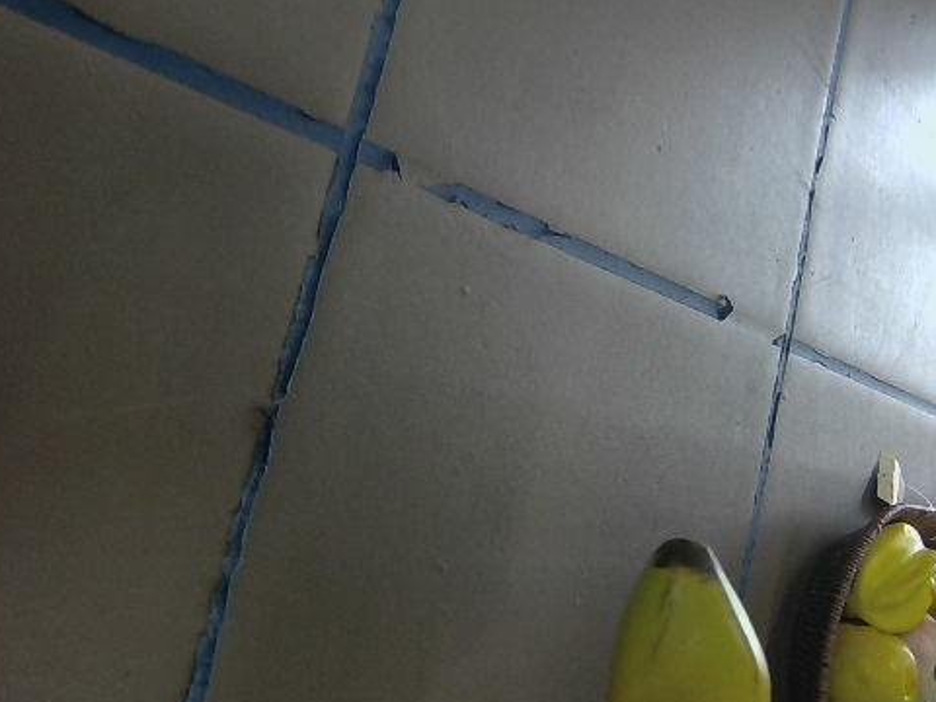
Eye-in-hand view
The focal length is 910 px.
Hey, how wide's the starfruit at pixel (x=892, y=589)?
Somewhere near 5.6 centimetres.
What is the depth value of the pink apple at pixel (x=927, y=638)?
Estimated at 67.9 centimetres.
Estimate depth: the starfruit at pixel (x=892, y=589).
About 65.7 centimetres from the camera.
